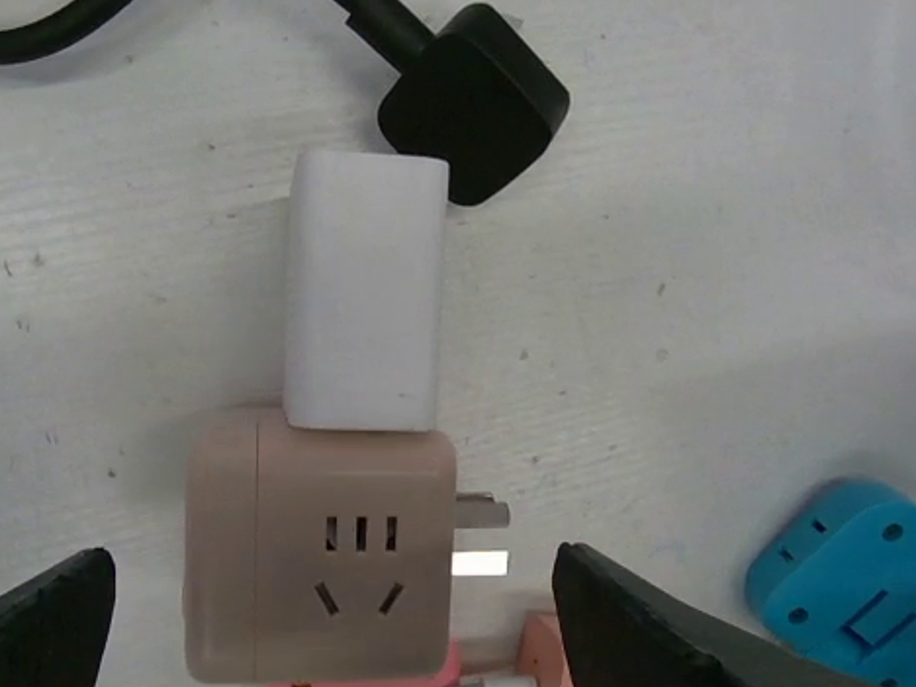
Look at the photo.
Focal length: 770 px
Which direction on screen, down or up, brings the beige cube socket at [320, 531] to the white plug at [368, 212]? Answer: up
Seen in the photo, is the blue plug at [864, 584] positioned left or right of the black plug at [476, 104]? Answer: right
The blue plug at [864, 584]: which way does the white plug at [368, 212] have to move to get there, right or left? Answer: right
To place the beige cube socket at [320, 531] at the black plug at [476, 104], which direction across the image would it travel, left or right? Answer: right
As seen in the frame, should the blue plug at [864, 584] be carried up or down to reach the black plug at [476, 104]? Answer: up
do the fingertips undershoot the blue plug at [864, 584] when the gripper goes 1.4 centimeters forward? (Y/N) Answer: Y
